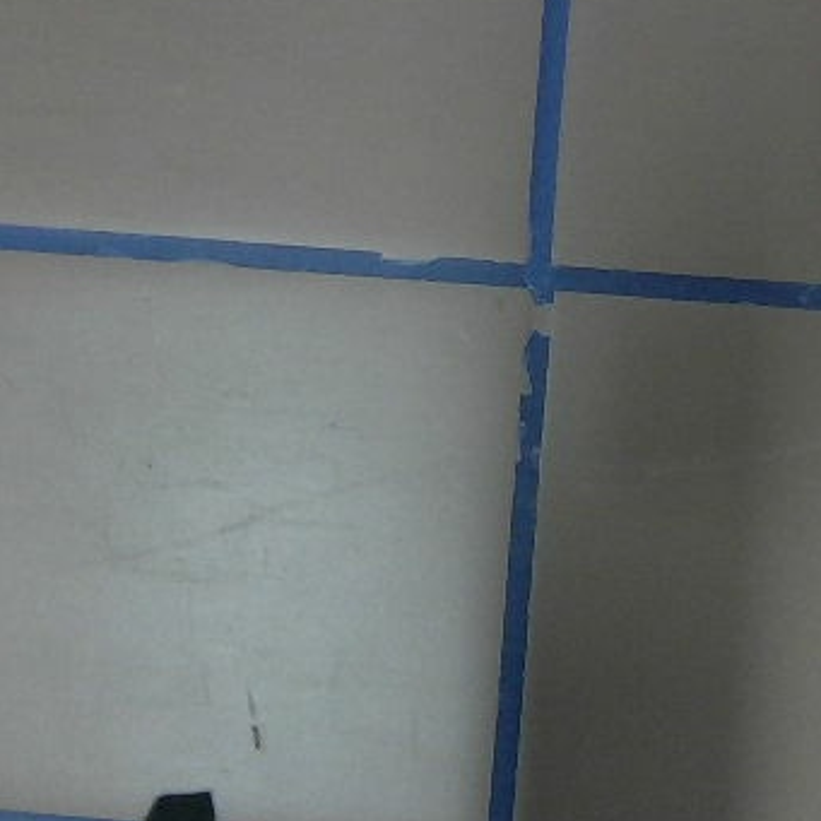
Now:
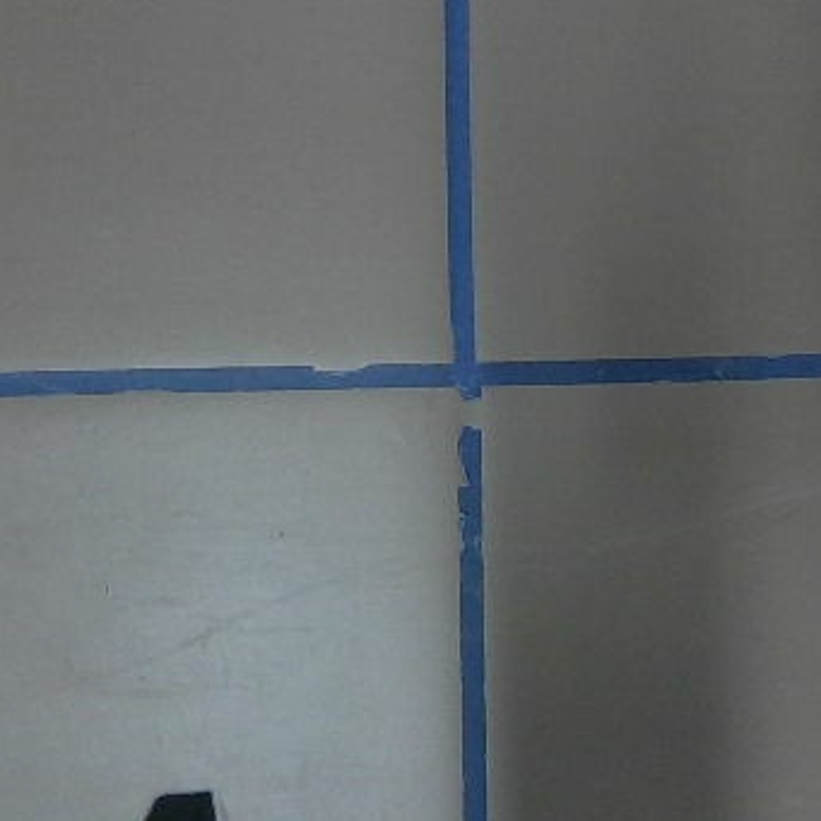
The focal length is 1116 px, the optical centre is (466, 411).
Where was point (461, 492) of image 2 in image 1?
[522, 399]
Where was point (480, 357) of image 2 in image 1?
[556, 260]
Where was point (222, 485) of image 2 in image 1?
[277, 369]
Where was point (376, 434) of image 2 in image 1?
[441, 331]
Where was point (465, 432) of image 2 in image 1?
[533, 337]
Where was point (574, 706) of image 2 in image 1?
[617, 631]
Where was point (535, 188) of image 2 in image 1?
[633, 88]
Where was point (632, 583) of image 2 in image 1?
[690, 511]
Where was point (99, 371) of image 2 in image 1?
[160, 239]
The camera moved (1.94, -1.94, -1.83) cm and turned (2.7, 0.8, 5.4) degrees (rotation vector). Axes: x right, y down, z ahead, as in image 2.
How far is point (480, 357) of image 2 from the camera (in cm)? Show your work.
Same point in image 1: (556, 260)
Lens distortion: small
Corrected for the turn = (556, 260) rotated by (-2.7, -0.8, -5.4) degrees = (528, 306)
Shift in y = 306 − 357 = -51 px
Pixels from centre = 306 − 411 = -105 px
Depth = (focal length × move down − pixels from centre × move ahead) / shift = (1116 × (-1.94) − (-105) × (-1.83)) / (-51) = (-2165.04 − 192.15) / (-51) = -2357.19 / (-51) = 46.2 cm
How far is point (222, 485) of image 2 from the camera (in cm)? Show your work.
Same point in image 1: (277, 369)
Lens distortion: small
Corrected for the turn = (277, 369) rotated by (-2.7, -0.8, -5.4) degrees = (260, 440)
Shift in y = 440 − 485 = -45 px
Pixels from centre = 440 − 411 = 29 px
Depth = (focal length × move down − pixels from centre × move ahead) / shift = (1116 × (-1.94) − 29 × (-1.83)) / (-45) = (-2165.04 − (-53.07)) / (-45) = -2111.97 / (-45) = 46.9 cm
